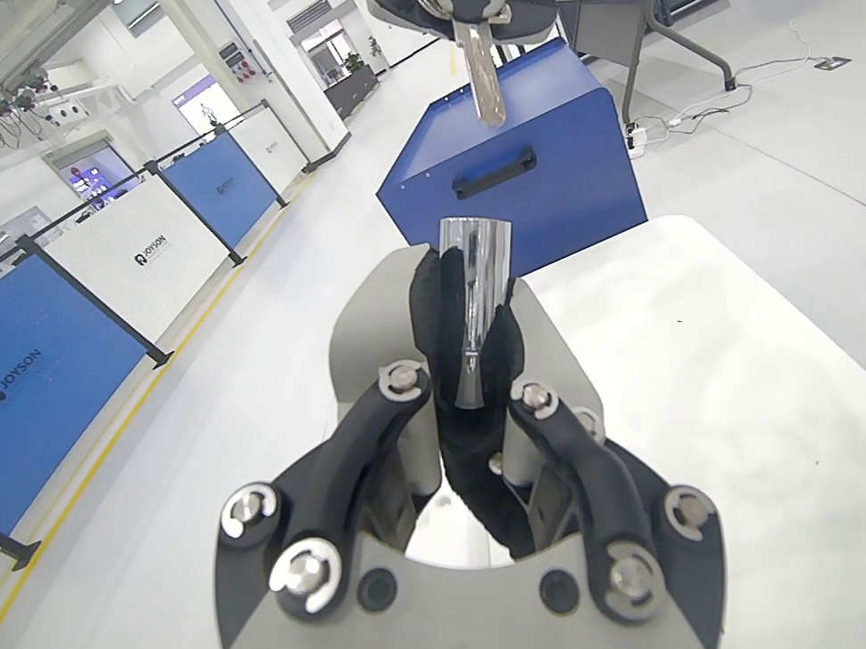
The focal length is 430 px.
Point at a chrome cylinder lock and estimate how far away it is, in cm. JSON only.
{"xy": [477, 277], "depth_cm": 11.2}
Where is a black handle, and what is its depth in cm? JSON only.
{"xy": [517, 170], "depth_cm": 66.3}
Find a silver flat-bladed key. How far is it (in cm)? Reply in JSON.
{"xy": [481, 73], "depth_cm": 12.1}
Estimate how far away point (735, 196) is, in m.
1.588
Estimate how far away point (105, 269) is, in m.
2.922
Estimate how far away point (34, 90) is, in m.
5.081
